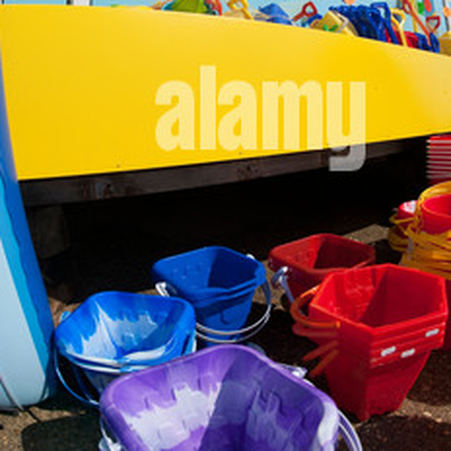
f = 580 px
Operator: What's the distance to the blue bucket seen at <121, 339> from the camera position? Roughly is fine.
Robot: The blue bucket seen at <121, 339> sits about 85 cm away.
